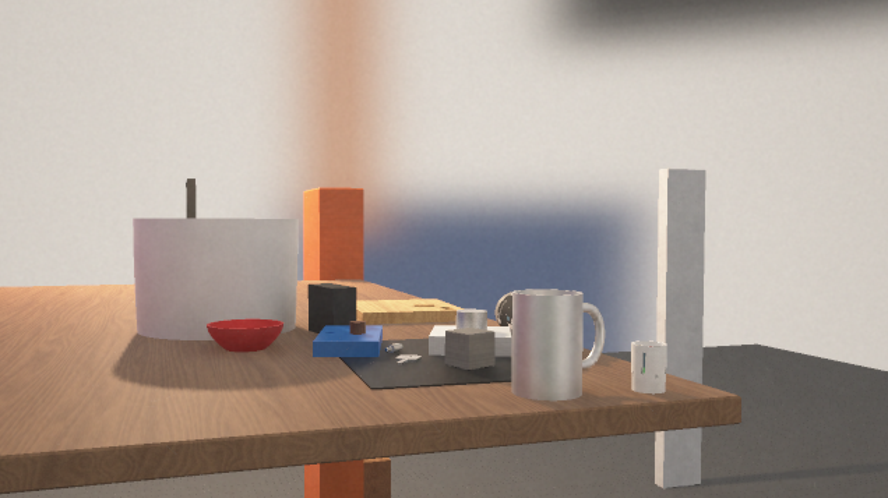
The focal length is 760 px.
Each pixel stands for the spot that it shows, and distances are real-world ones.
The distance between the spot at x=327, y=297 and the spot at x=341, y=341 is 18.6 cm.
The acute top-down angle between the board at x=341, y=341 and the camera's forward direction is 3°.
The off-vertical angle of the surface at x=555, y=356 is 0°.
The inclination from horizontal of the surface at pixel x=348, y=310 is 90°.
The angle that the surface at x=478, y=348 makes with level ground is 90°.
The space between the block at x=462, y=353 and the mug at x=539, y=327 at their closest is 8.8 cm.
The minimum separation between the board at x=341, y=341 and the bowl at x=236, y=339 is 4.9 cm.
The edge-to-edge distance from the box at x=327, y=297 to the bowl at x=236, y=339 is 9.0 cm.
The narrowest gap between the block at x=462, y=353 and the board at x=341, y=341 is 9.5 cm.
